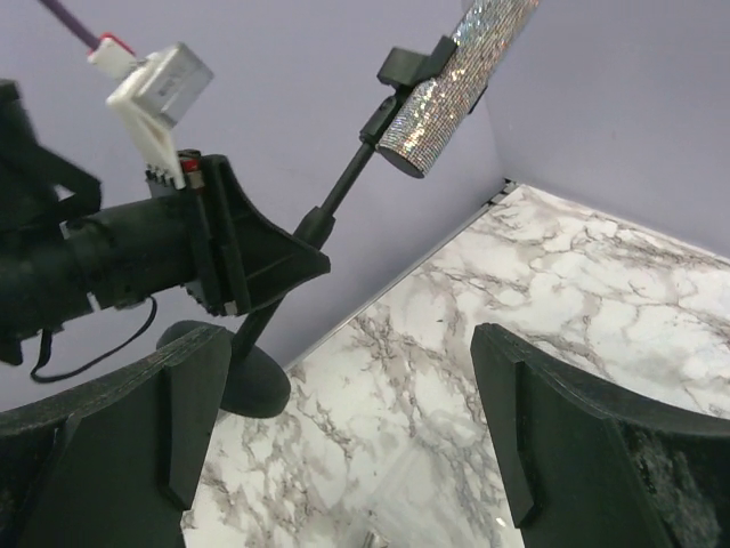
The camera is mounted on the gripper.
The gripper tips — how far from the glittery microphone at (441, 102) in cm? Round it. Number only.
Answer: 21
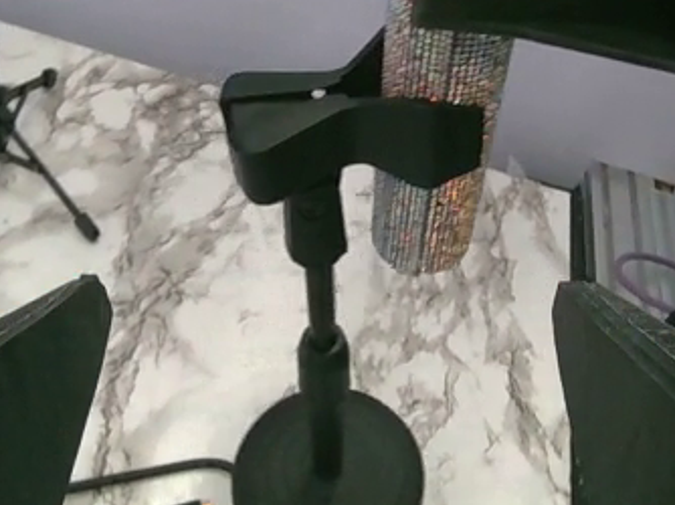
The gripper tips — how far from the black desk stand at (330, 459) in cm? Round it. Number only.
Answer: 30
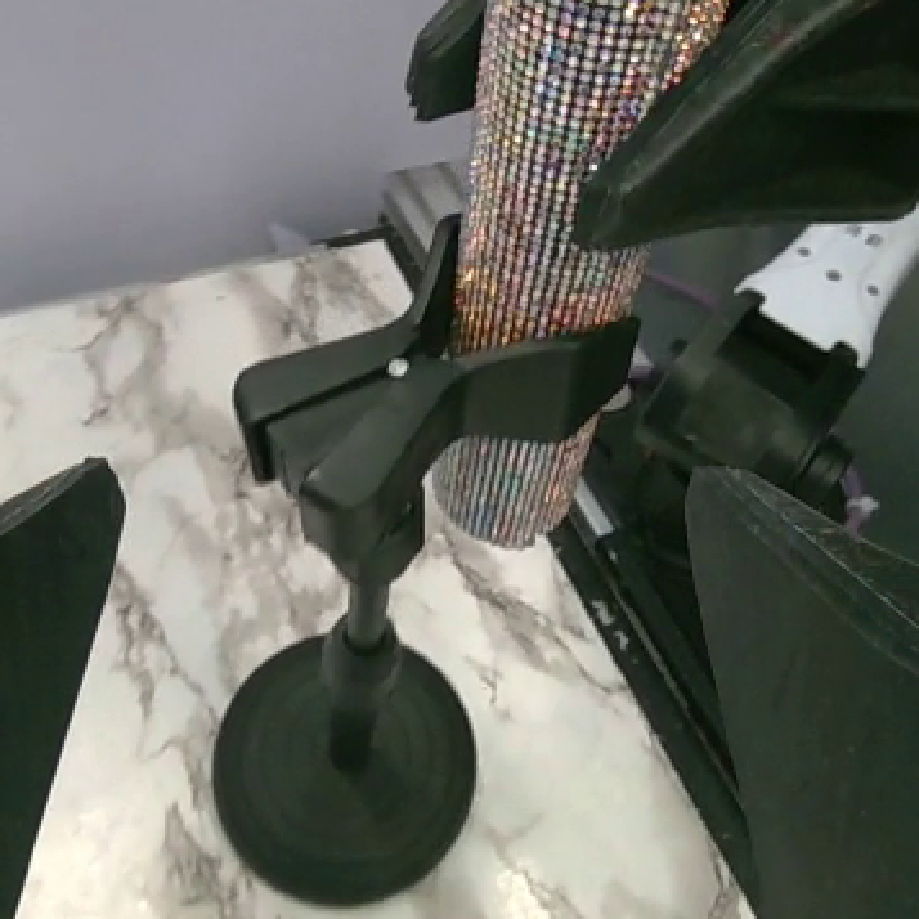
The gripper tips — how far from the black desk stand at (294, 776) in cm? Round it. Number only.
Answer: 30
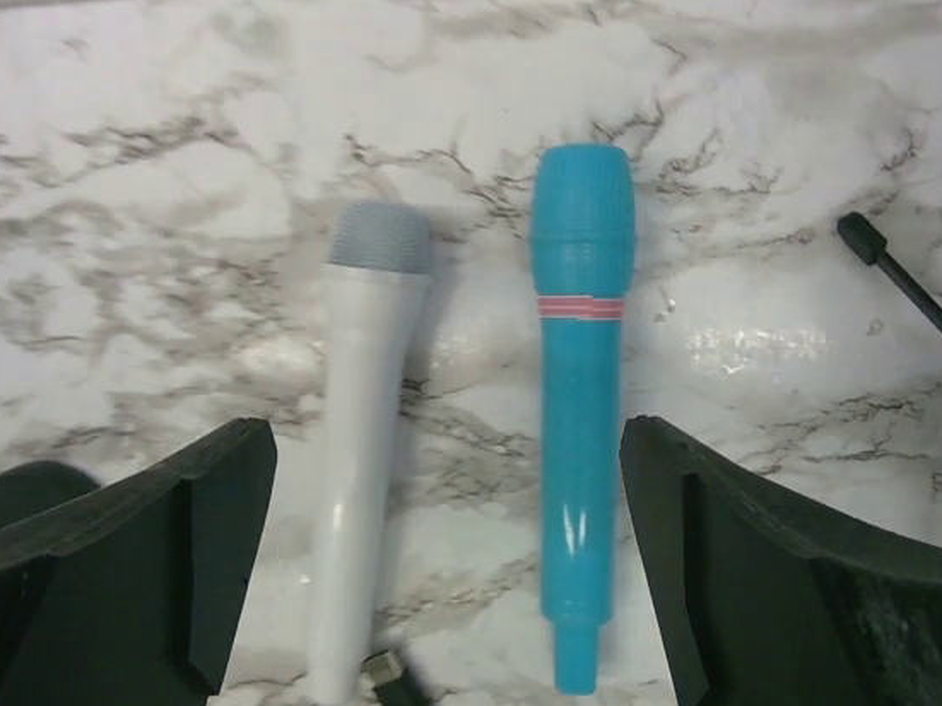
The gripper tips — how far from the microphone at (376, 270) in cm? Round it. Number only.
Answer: 14
